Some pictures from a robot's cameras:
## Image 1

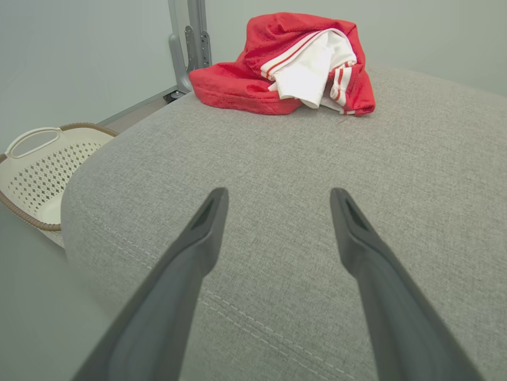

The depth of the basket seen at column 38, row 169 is 56 cm.
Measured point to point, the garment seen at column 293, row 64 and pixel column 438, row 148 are 18 cm apart.
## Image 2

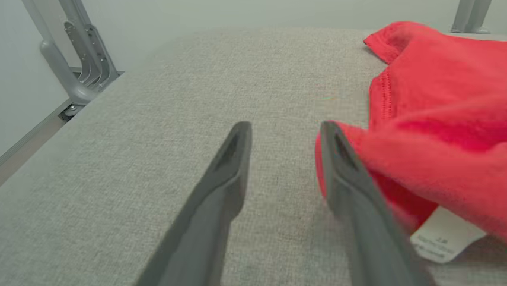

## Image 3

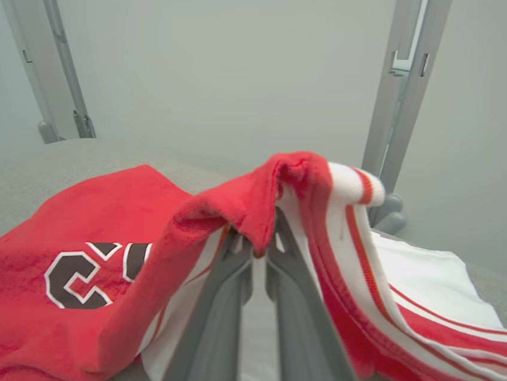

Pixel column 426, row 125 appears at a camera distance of 51 cm.
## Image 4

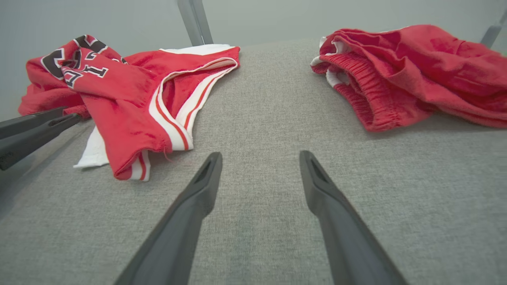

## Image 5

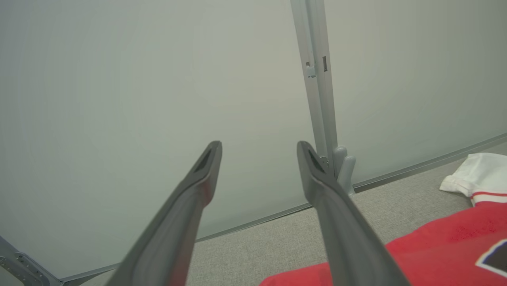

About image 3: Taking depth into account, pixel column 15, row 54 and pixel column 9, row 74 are 6 cm apart.
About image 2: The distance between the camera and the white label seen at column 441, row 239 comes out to 14 cm.
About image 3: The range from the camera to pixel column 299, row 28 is 55 cm.
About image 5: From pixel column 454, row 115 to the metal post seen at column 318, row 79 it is 45 cm.
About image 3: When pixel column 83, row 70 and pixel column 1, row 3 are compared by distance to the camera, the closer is pixel column 1, row 3.
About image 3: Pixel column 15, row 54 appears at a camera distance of 84 cm.
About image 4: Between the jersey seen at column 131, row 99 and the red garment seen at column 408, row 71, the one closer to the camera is the red garment.
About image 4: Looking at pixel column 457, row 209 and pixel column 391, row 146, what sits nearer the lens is pixel column 457, row 209.
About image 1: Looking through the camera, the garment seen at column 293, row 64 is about 29 cm away.
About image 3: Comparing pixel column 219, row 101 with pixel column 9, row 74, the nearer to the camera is pixel column 219, row 101.
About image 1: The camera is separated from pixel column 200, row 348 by 17 cm.
